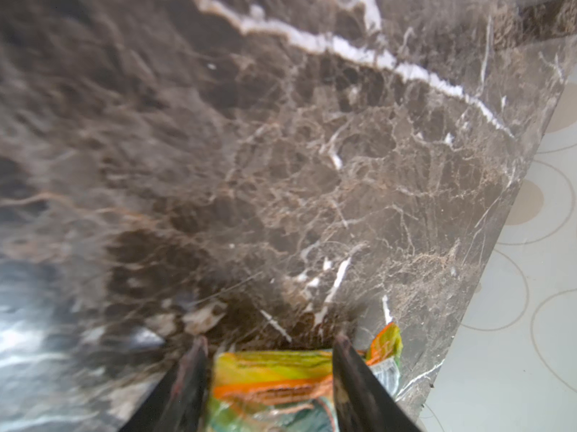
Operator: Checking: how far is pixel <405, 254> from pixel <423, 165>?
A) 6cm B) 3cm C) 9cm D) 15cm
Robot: A)
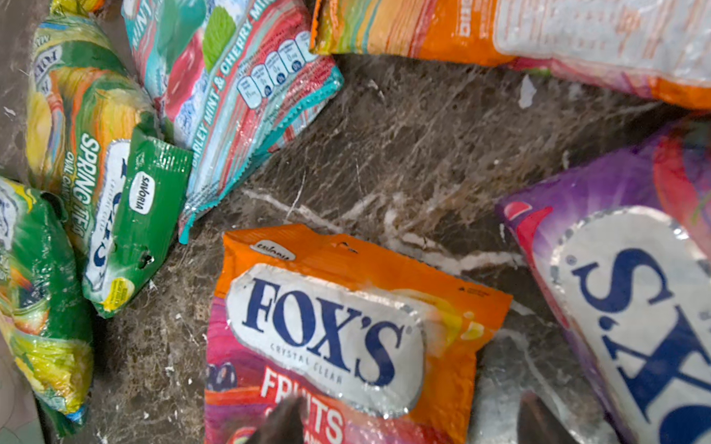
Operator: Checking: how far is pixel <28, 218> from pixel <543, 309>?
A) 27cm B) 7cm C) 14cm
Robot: A)
